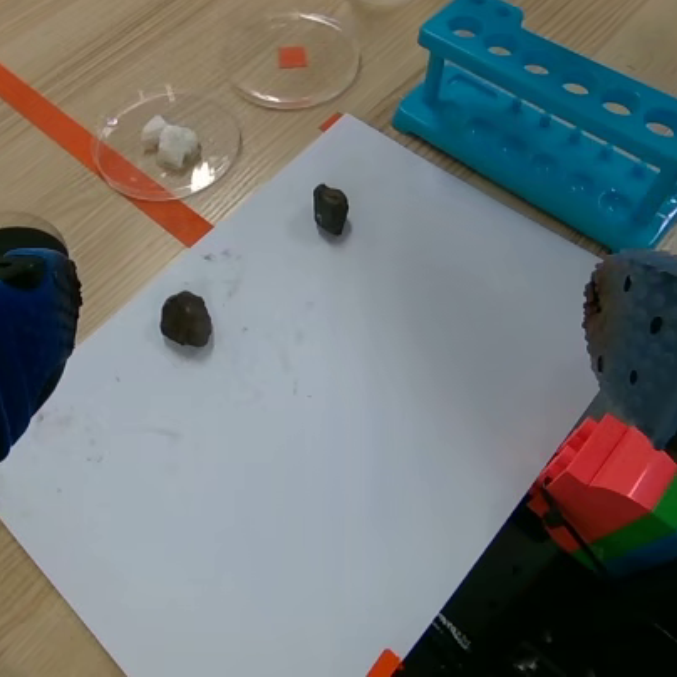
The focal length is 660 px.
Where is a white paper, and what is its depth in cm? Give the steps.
Pixel: (322, 443)
Endpoints: (136, 297), (479, 554)
Size in the image = √((479 − 136)² + (554 − 297)²) = 429 px
True size ≈ 20.9 cm
Depth = focal length × true size ÷ size in the image = 660 × 20.9 ÷ 429 = 32.2 cm
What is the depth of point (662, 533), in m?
0.280
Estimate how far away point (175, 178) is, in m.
0.399
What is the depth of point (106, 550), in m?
0.286
